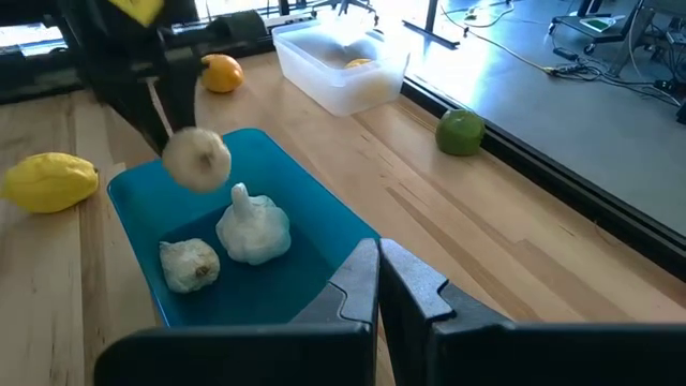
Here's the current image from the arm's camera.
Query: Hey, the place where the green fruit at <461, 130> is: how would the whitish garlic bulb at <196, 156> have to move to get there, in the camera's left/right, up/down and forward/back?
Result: right by 21.5 cm, up by 4.4 cm, forward by 15.5 cm
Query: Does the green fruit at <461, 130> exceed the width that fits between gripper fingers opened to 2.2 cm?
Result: yep
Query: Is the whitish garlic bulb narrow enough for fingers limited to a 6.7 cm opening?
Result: yep
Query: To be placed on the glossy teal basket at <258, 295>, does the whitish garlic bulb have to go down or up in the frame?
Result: down
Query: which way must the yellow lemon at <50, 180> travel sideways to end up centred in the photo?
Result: right
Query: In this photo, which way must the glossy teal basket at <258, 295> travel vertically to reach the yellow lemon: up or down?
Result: up
